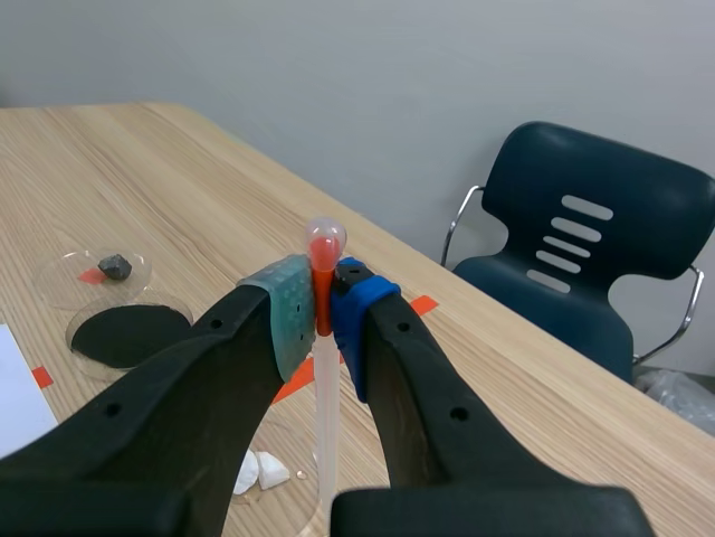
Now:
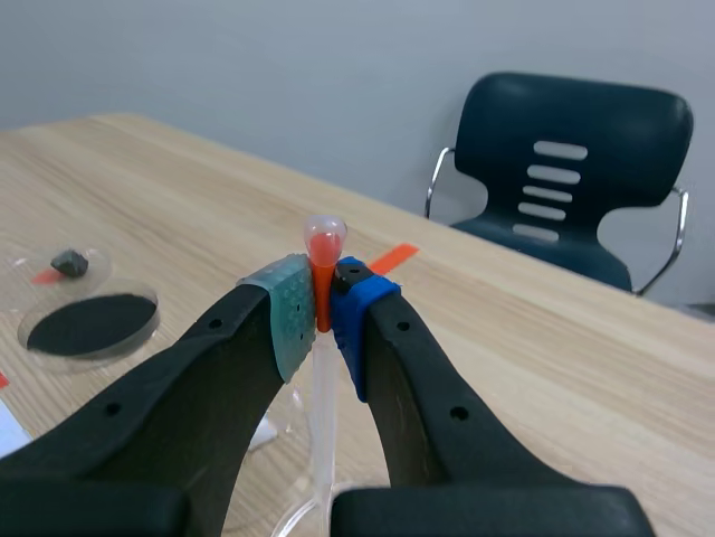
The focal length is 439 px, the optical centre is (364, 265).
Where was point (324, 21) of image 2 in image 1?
[380, 44]
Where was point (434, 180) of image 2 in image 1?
[459, 214]
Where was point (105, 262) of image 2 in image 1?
[146, 269]
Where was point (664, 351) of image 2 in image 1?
[654, 453]
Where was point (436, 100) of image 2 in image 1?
[475, 136]
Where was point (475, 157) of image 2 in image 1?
[503, 199]
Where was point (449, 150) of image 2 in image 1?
[479, 188]
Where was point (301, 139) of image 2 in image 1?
[337, 150]
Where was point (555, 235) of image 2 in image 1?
[567, 287]
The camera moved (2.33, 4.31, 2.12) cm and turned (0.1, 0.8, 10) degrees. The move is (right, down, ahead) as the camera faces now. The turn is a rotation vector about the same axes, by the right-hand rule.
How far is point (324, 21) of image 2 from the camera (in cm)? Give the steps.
Same point in image 1: (380, 44)
Lens distortion: small
With the camera's turn undone = (380, 44) rotated by (-0.1, -0.8, -10) degrees = (335, 46)
Disparity in y = 46 - 21 = 25 px
Pixels from centre = 46 - 265 = -219 px
Depth = (focal length × move down - pixels from centre × move ahead) / disparity = (439 × 4.31 - (-219) × 2.12) / 25 = (1892.09 - (-464.28)) / 25 = 2356.37 / 25 = 94.3 cm
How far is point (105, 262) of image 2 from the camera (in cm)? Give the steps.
Same point in image 1: (146, 269)
Lens distortion: small
With the camera's turn undone = (146, 269) rotated by (-0.1, -0.8, -10) degrees = (142, 308)
Disparity in y = 308 - 262 = 46 px
Pixels from centre = 308 - 265 = 43 px
Depth = (focal length × move down - pixels from centre × move ahead) / disparity = (439 × 4.31 - 43 × 2.12) / 46 = (1892.09 - 91.16) / 46 = 1800.93 / 46 = 39.2 cm
